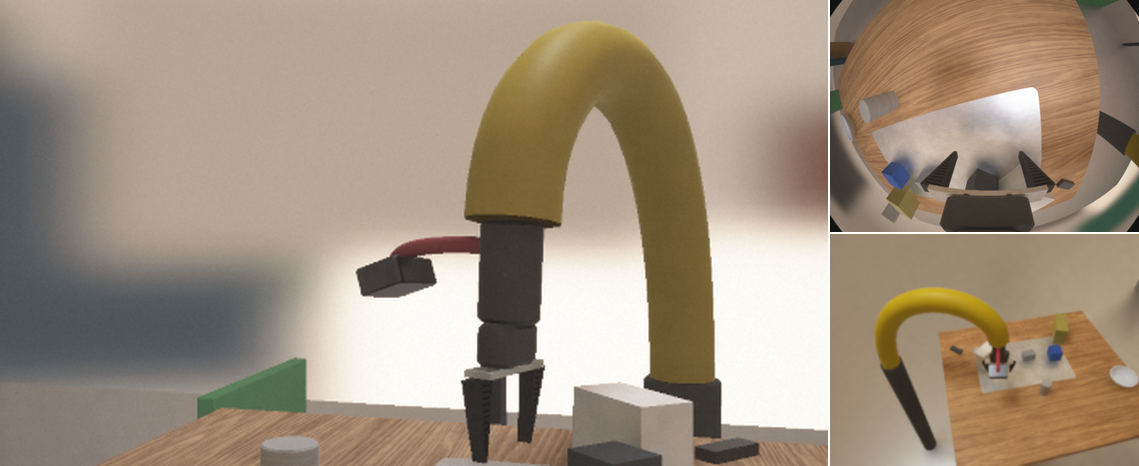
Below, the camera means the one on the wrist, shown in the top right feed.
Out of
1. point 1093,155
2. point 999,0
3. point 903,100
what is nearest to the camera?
point 999,0

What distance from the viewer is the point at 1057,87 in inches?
5.27

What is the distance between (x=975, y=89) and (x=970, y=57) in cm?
4.3

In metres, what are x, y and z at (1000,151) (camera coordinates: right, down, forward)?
(0.025, 0.056, 0.174)

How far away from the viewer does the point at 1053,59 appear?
0.121m

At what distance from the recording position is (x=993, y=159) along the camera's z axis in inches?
7.13

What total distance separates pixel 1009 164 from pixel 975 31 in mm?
209

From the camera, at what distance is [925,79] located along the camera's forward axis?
145mm

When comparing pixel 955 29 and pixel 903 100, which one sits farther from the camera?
pixel 903 100

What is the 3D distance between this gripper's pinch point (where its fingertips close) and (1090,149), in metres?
0.230

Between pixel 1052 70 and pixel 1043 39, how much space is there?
44 mm

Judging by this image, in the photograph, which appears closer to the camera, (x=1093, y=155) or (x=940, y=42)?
(x=940, y=42)

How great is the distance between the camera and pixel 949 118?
0.162 metres

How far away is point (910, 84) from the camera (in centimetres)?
14.9

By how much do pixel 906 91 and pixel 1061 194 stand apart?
1.444 feet

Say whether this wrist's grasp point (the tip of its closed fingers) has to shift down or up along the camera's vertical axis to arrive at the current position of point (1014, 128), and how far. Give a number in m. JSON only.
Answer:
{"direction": "up", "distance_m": 0.033}

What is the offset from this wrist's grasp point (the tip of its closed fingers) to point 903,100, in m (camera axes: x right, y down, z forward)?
(-0.141, -0.076, 0.018)

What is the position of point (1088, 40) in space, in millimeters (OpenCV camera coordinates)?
(168, -122, 99)

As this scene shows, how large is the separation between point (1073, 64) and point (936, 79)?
200mm

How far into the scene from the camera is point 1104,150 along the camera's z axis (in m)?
1.154

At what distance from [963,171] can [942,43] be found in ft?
0.713

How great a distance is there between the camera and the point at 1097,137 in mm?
1087

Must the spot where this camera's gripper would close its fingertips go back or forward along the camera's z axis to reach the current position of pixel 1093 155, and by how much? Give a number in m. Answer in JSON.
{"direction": "forward", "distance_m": 1.058}

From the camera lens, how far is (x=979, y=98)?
149 mm

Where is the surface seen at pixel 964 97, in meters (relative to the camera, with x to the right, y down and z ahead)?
(-0.027, -0.025, 0.150)

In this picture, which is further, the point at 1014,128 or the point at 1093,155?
the point at 1093,155

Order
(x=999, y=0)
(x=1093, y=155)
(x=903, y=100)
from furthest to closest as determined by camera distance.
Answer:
1. (x=1093, y=155)
2. (x=903, y=100)
3. (x=999, y=0)
